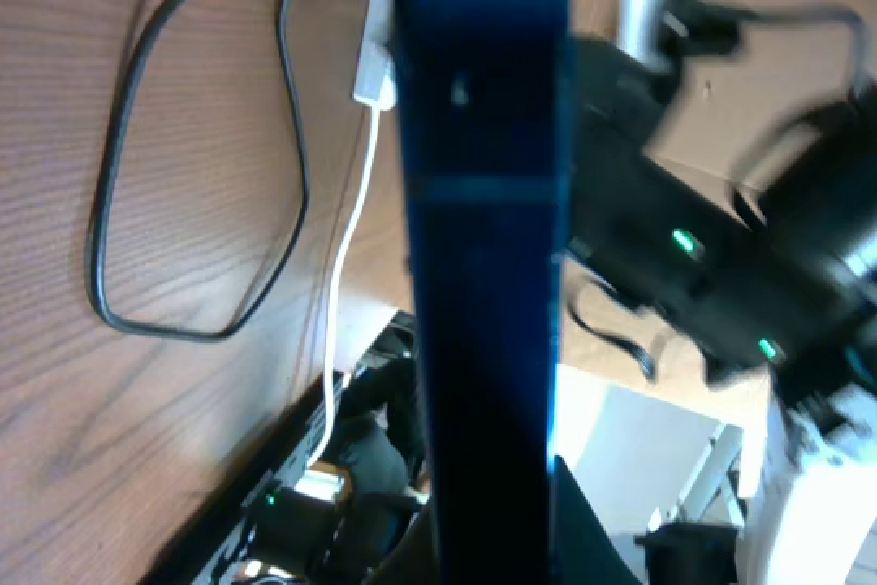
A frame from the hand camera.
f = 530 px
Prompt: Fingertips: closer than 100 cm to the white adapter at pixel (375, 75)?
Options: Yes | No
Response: Yes

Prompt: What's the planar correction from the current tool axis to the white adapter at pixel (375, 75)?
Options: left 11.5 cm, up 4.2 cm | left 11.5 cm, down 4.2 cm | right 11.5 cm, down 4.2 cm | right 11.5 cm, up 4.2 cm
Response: left 11.5 cm, up 4.2 cm

